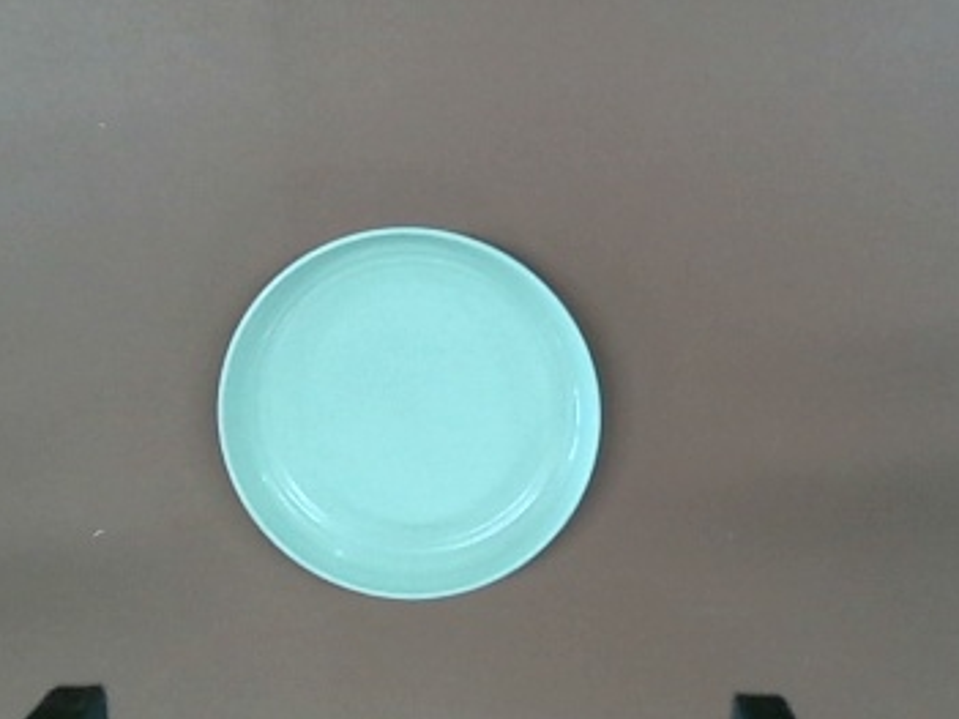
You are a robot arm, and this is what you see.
I'm wondering whether the blue plate is less wide than 400 mm.
yes
Need depth of the blue plate from the camera. Use mm. Leave out the unit.
564
